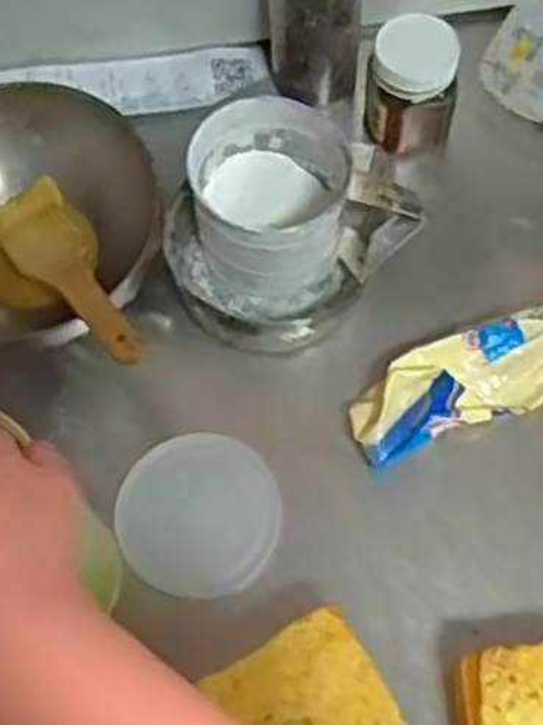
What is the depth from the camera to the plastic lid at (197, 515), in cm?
68.1
